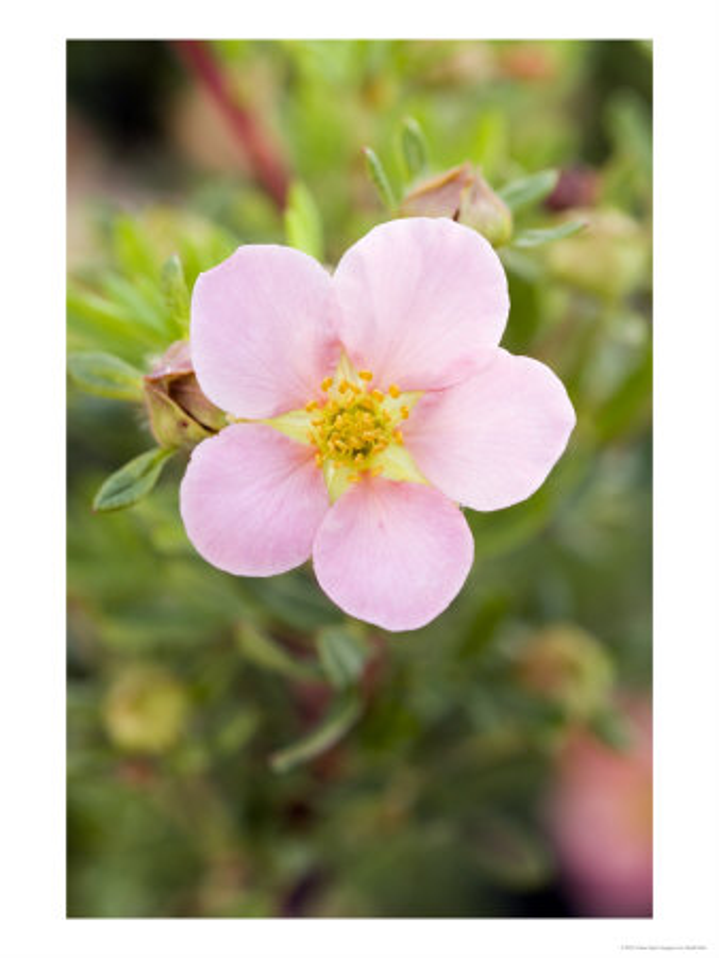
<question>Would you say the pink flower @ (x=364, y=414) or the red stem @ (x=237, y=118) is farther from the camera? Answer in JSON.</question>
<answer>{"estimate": "red stem"}</answer>
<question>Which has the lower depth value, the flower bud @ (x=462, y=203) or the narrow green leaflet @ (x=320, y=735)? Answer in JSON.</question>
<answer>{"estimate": "flower bud"}</answer>
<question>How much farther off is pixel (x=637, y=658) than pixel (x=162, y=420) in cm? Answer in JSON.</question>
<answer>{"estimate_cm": 7.9}</answer>
